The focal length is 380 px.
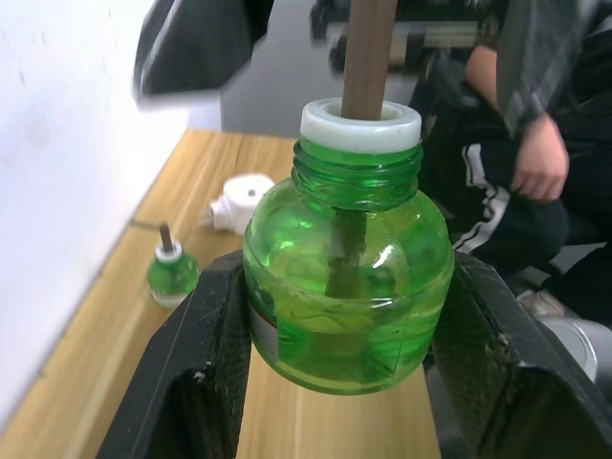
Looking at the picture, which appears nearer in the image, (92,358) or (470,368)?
(470,368)

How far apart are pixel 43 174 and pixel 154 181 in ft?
0.641

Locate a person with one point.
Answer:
(535, 163)

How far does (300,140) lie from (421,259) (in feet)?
0.102

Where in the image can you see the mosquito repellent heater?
(240, 200)

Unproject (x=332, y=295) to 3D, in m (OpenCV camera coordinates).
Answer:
(0.005, 0.012, 0.067)

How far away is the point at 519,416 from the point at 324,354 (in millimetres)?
34

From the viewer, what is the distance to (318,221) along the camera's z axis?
0.223 ft

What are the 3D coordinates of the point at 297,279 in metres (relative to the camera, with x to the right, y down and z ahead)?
(-0.002, 0.009, 0.068)

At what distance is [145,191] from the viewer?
450 mm

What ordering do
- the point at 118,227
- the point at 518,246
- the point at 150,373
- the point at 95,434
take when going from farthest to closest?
the point at 518,246
the point at 118,227
the point at 95,434
the point at 150,373

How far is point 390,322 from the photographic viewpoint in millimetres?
70

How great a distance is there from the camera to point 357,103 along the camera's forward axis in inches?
2.56

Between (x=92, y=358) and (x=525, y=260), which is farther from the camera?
(x=525, y=260)

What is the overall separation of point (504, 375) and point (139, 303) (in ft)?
1.139

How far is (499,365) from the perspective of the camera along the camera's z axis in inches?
2.40

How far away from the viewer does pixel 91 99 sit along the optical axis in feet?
1.100

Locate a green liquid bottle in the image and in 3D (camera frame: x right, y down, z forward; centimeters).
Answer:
(349, 288), at (0.8, 1.1, 6.7)

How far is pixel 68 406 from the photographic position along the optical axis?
0.911ft

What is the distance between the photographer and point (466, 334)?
0.233ft
